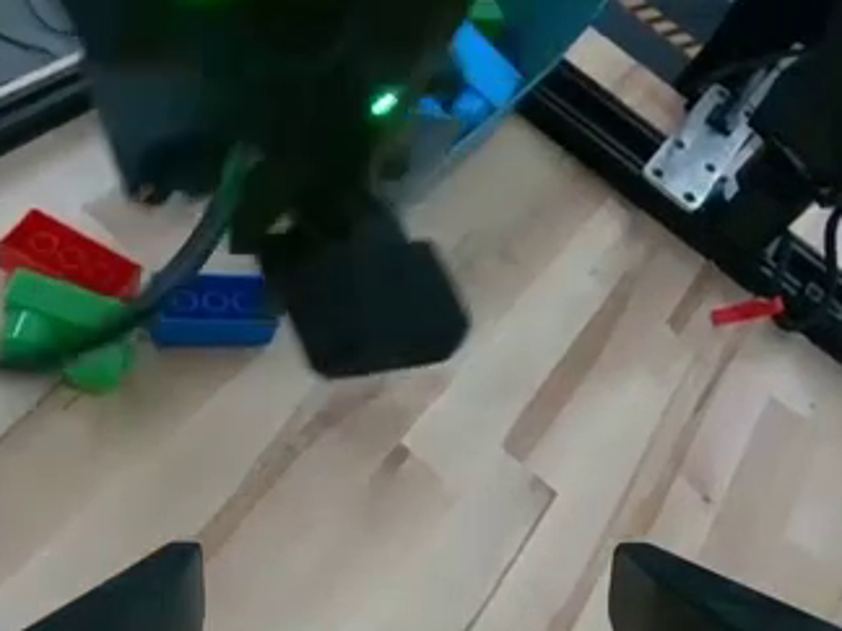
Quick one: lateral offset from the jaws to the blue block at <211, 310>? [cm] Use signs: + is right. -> -7.6
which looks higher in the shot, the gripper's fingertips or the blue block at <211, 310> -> the blue block at <211, 310>
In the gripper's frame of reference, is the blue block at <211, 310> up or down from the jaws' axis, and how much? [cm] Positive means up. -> -3.6
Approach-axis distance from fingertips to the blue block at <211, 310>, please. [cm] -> 33.8
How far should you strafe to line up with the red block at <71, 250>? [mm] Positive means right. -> -145
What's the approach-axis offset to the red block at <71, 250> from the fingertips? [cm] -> 33.4
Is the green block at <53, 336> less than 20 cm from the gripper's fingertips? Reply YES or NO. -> NO
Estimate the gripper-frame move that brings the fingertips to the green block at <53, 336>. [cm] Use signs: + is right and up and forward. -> -14.4, -3.9, 29.1
